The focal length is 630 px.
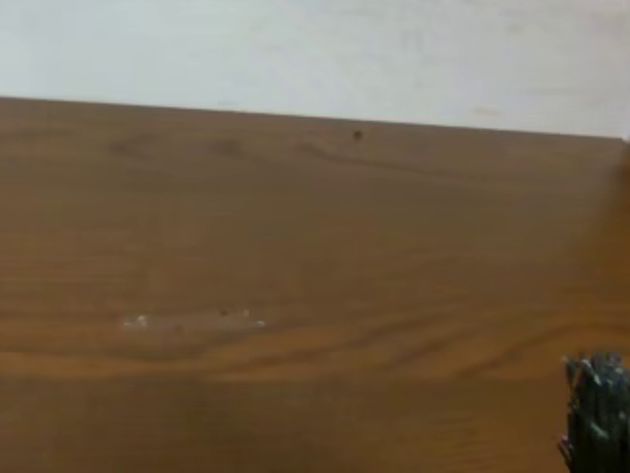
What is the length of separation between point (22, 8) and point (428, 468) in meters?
0.475

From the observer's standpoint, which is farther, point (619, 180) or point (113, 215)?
point (619, 180)

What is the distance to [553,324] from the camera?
1.340 ft

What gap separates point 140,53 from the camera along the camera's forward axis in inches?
21.82

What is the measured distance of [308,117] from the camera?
2.052ft

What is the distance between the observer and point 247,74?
0.589 metres

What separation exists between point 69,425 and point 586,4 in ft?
1.959

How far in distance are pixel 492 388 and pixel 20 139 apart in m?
0.406

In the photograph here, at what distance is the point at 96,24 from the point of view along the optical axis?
53.1cm

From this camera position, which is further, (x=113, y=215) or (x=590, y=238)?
(x=590, y=238)

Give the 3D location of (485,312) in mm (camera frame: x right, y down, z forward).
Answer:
(103, 46, 407)

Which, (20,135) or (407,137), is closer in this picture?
(20,135)

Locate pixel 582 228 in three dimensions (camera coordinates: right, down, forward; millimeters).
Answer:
(206, -7, 518)

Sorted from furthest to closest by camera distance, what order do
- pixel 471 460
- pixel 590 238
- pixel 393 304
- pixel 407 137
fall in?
pixel 407 137 → pixel 590 238 → pixel 393 304 → pixel 471 460

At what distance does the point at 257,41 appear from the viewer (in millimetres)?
574

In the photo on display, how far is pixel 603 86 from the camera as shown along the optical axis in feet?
2.245

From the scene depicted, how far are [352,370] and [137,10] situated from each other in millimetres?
372

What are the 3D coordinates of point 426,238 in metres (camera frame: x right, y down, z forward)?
(0.079, 0.001, 0.469)

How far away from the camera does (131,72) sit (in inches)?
22.15

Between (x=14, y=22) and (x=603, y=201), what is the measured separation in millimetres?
530

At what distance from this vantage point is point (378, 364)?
35.3 cm

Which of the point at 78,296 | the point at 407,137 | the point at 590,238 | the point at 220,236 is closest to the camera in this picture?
the point at 78,296

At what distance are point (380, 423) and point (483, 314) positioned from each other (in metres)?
0.121
